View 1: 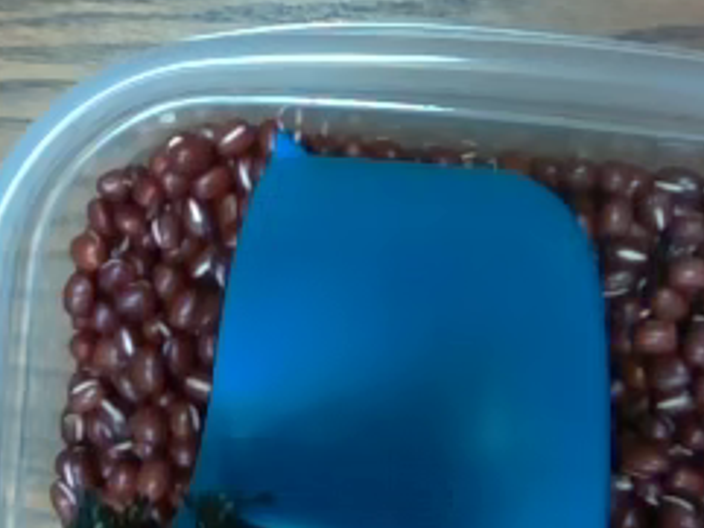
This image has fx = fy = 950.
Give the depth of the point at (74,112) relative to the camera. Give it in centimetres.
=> about 13.5 centimetres
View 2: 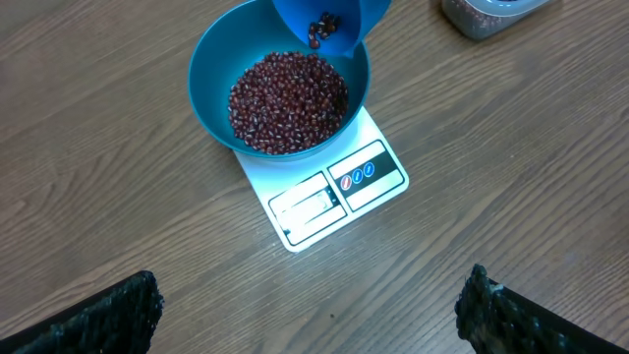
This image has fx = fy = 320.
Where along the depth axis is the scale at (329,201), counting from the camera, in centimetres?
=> about 34.1 centimetres
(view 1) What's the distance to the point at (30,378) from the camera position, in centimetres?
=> about 14.4 centimetres
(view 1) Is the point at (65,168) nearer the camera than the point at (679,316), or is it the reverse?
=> the point at (65,168)
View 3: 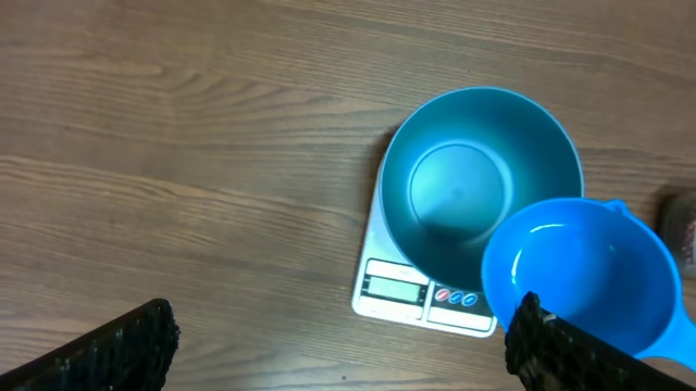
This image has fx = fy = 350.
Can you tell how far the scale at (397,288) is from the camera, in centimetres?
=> about 36.2 centimetres
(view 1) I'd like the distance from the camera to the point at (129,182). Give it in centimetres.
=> about 15.2 centimetres
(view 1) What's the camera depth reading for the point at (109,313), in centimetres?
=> about 15.5 centimetres
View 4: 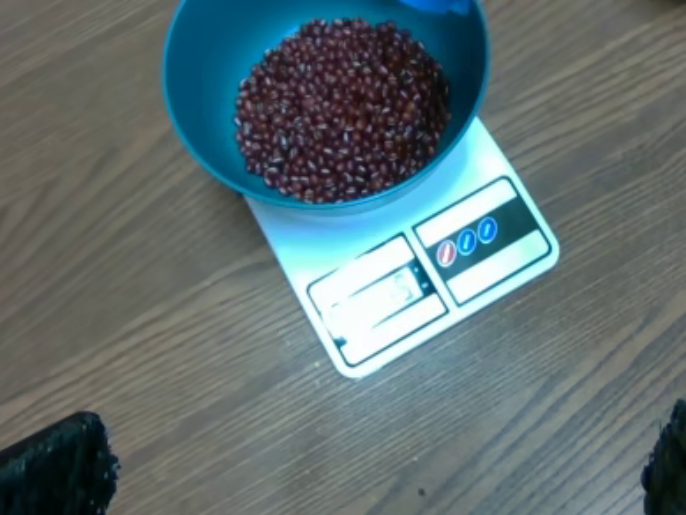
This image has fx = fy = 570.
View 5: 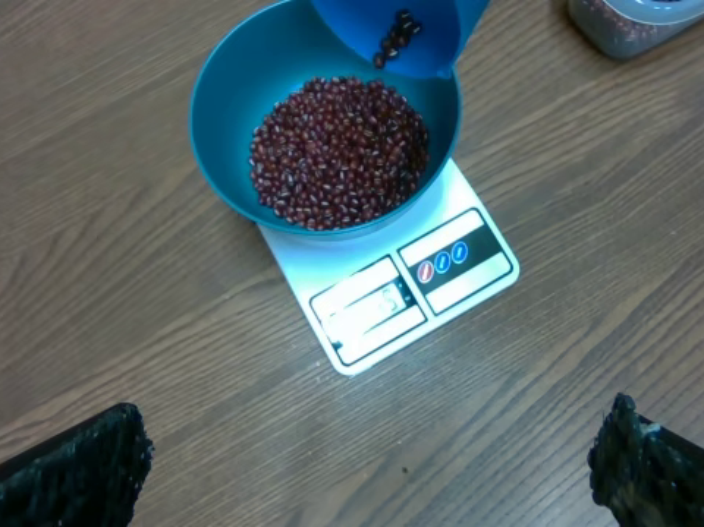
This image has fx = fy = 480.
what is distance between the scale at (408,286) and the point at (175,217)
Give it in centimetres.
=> about 19.9 centimetres
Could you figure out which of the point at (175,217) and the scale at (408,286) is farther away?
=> the point at (175,217)
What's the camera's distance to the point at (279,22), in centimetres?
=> about 32.3 centimetres
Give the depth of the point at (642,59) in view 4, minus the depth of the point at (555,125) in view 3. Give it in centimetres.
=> 8.7 centimetres
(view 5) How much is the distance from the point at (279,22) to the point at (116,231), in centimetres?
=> about 21.1 centimetres
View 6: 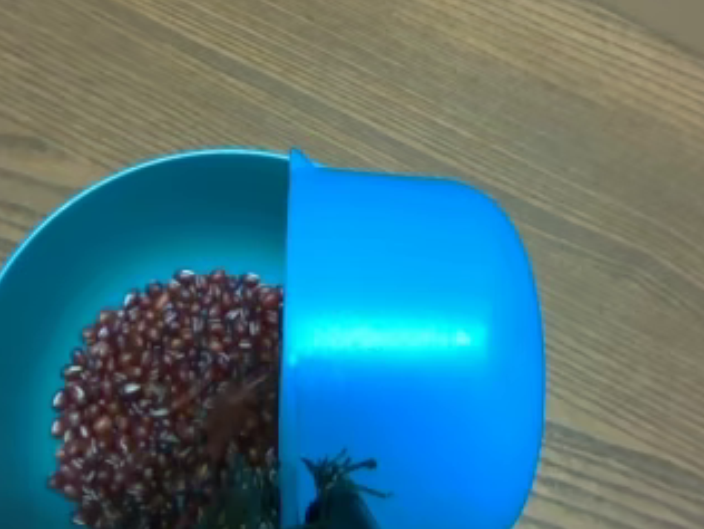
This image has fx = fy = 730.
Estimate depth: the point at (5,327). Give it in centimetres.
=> about 22.1 centimetres
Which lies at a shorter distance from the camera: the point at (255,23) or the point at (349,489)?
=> the point at (349,489)
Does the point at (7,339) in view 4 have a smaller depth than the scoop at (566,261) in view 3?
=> no
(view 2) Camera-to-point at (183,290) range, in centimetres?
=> about 34.0 centimetres
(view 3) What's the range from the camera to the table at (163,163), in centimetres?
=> about 37.5 centimetres
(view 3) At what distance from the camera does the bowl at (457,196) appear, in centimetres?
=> about 34.7 centimetres
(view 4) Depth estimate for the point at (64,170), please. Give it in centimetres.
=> about 41.0 centimetres
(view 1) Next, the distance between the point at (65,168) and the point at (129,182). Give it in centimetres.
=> about 1.6 centimetres
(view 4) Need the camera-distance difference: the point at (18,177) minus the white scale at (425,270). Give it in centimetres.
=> about 7.4 centimetres
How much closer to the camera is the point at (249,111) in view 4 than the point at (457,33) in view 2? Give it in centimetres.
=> 5.8 centimetres
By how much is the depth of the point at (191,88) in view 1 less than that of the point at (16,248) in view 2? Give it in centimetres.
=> 22.6 centimetres
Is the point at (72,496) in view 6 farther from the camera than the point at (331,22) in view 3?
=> no
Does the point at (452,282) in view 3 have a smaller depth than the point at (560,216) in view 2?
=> yes
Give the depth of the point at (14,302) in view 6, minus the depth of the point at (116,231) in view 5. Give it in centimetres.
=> -17.5 centimetres
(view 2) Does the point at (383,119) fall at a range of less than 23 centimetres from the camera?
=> no
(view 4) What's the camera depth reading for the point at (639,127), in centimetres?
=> about 36.0 centimetres
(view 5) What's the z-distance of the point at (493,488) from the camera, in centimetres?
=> about 31.5 centimetres
